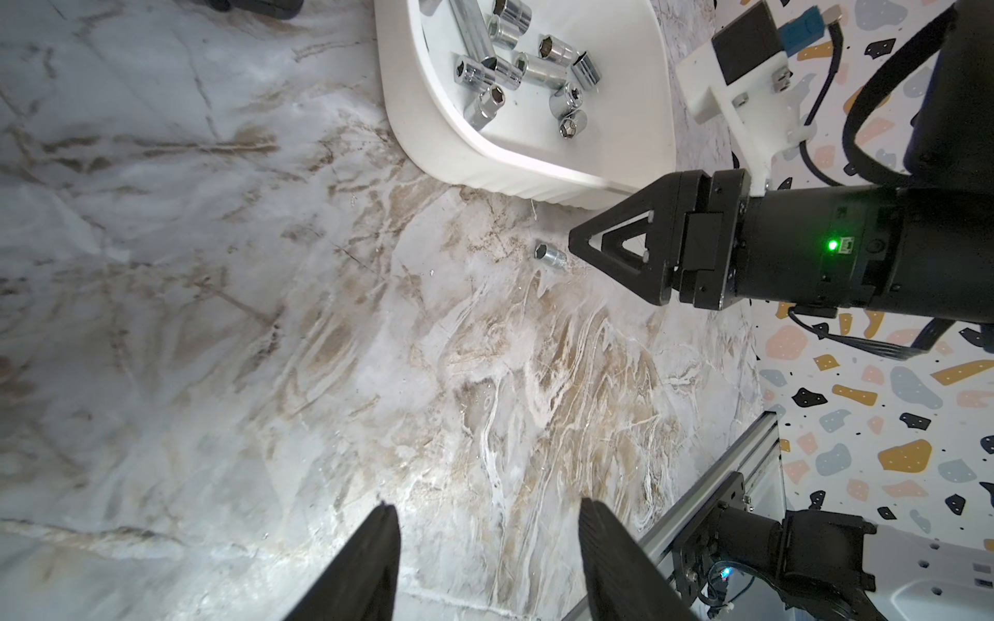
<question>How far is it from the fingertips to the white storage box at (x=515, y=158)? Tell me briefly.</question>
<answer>The white storage box at (x=515, y=158) is 6.1in away.</answer>
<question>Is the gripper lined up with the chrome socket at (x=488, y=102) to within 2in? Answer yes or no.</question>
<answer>No.</answer>
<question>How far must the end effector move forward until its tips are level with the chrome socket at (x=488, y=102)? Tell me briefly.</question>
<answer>Approx. 7.8in.</answer>
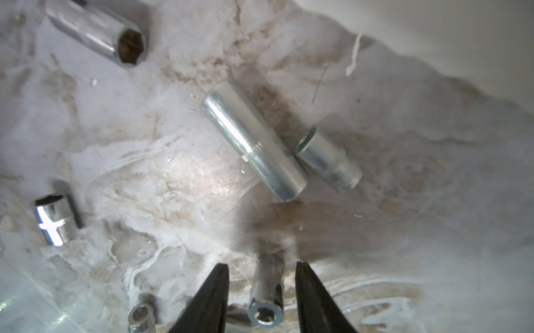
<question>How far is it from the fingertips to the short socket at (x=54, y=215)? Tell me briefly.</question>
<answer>The short socket at (x=54, y=215) is 4.5in away.</answer>
